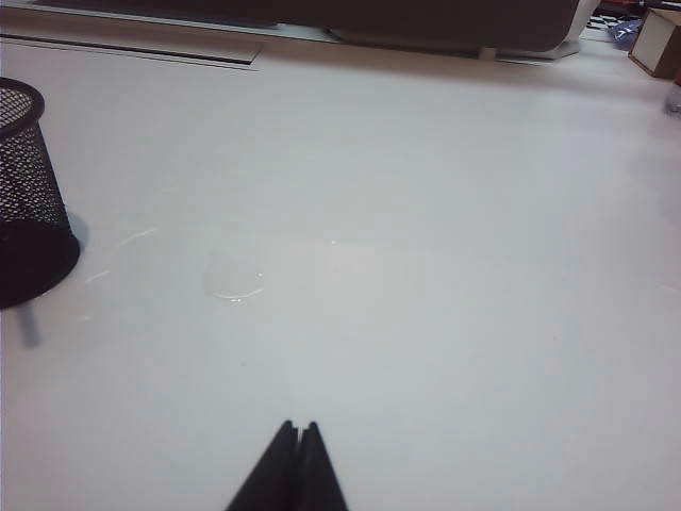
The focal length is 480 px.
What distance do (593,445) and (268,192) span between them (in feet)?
0.89

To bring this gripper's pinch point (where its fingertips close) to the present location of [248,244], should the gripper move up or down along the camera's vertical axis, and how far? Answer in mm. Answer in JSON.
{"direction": "up", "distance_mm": 44}

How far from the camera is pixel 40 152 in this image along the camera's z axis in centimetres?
26.7

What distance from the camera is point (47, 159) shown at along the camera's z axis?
0.28 m

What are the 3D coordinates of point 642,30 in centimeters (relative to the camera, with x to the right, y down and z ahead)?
(48.1, -36.4, 78.8)

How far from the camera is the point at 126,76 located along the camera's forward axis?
0.54m

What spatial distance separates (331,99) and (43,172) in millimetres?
338

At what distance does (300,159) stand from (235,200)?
87 millimetres

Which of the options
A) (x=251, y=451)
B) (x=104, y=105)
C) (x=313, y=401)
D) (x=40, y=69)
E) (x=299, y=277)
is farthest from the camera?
(x=40, y=69)

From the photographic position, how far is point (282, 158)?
42.7 cm

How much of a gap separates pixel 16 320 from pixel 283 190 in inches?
7.81

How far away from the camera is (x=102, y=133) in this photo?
434 millimetres

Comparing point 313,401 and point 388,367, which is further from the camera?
point 388,367

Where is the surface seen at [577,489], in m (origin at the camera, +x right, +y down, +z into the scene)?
(0.102, 0.104, 0.214)

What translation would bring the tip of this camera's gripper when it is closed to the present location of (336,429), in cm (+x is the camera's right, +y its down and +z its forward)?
(0.4, 4.5, 13.0)

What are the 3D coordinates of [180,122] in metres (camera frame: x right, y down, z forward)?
(-0.158, -0.125, 0.463)

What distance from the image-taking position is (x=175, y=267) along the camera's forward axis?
30.2cm

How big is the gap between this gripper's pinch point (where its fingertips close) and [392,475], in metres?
0.13

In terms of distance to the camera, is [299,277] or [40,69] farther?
[40,69]

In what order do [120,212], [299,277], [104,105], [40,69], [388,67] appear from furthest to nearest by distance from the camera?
[388,67]
[40,69]
[104,105]
[120,212]
[299,277]

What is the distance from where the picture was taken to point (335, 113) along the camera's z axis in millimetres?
517

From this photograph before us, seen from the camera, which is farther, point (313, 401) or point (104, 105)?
point (104, 105)

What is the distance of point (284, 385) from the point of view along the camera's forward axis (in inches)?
9.53

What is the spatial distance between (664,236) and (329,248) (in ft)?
0.88

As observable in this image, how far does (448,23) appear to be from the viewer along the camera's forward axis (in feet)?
2.27

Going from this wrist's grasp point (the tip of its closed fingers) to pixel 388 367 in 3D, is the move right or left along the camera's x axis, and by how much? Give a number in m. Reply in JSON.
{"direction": "right", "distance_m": 0.031}

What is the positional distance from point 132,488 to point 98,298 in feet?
0.39
